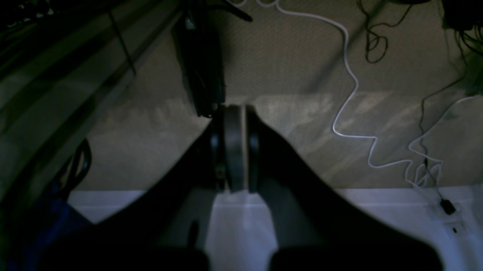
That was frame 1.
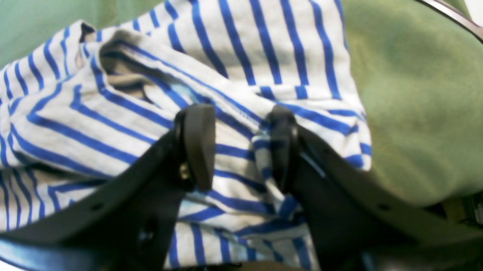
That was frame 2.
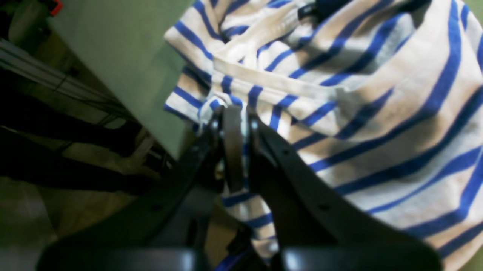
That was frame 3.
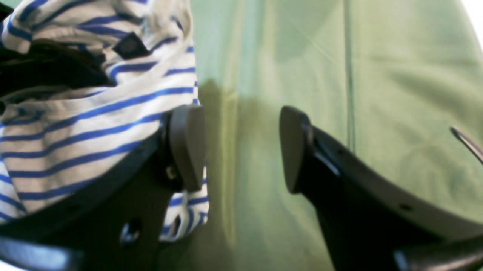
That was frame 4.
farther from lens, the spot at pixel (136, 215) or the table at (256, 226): table at (256, 226)
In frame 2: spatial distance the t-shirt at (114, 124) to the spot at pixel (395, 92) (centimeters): 18
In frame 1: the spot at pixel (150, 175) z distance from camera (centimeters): 110
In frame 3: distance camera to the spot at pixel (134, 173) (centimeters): 117
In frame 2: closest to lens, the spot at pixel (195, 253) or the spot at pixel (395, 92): spot at pixel (195, 253)
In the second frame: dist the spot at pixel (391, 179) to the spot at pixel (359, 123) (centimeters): 5
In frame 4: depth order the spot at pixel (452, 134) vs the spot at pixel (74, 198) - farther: spot at pixel (452, 134)
